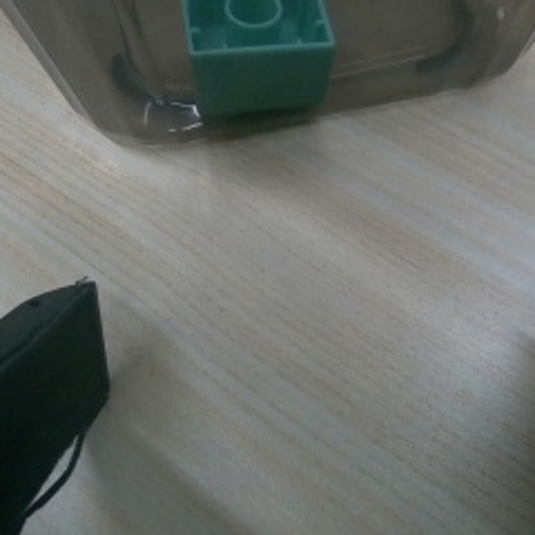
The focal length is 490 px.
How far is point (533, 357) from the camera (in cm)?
9.9
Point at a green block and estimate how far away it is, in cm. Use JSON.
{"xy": [261, 41], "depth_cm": 10.8}
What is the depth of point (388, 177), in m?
0.120
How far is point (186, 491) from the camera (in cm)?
8.8
